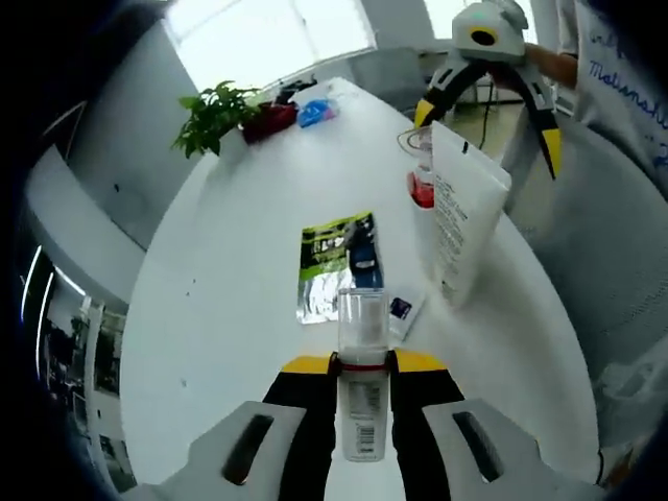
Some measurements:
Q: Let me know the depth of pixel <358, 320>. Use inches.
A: ~4.3 inches.
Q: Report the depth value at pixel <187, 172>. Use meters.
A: ~1.751 meters.
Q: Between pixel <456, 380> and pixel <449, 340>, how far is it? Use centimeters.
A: ~4.4 centimeters.
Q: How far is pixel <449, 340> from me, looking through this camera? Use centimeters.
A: ~20.5 centimeters.
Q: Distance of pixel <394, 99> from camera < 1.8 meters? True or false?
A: True.
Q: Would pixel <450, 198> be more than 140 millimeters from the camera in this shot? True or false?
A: False.
